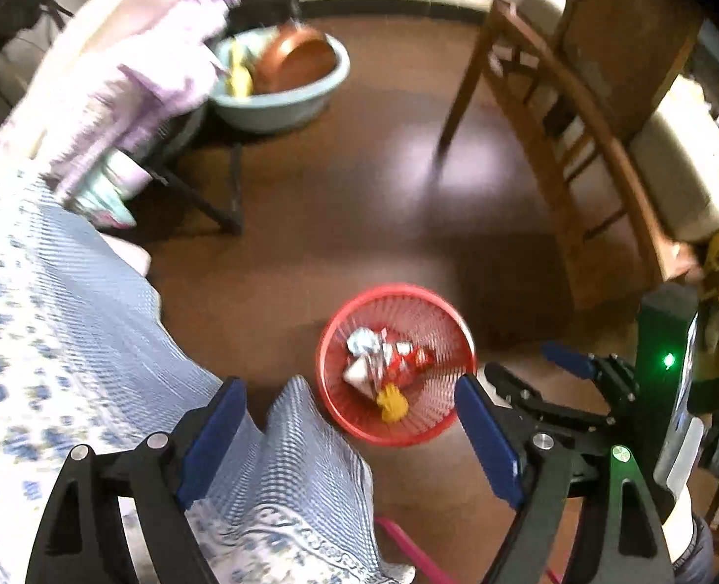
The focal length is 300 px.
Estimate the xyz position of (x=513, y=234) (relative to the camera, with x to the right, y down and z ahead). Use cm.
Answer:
(36.0, -13.6, 63.9)

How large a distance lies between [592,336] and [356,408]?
0.608 m

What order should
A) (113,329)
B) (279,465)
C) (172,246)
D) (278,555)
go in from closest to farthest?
(278,555)
(279,465)
(113,329)
(172,246)

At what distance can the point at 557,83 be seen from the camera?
0.266 metres

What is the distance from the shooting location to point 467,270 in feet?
1.989

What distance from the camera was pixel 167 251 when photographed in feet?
1.908

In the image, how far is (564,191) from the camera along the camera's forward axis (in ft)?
1.066

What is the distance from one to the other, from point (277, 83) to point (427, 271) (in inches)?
20.43

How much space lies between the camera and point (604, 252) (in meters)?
0.275

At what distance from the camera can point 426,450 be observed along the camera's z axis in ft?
1.659

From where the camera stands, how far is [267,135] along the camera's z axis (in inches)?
26.65

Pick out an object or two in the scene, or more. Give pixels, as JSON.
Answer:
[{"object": "green light", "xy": [667, 360]}]

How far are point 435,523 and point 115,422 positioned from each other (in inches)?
22.97

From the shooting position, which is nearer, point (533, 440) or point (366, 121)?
point (533, 440)

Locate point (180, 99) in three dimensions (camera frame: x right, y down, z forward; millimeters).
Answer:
(-242, -267, 302)

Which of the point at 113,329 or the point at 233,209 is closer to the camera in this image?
the point at 113,329

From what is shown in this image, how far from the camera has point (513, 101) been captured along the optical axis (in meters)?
0.380

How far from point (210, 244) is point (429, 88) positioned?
0.767 metres
